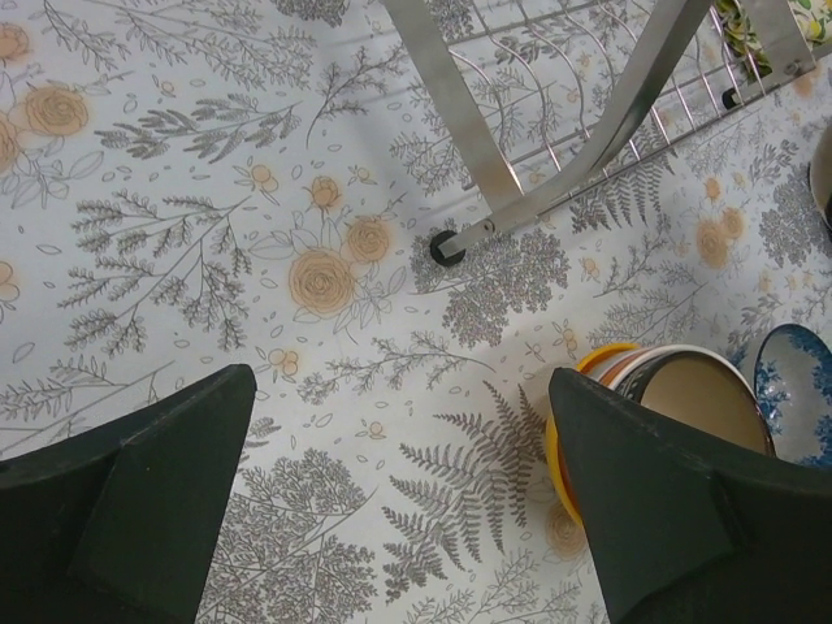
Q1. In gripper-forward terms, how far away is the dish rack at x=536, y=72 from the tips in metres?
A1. approx. 0.323 m

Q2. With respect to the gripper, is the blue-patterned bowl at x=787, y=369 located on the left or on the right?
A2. right

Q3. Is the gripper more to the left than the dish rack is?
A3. yes

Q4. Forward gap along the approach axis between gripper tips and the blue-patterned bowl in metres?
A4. approx. 0.163 m

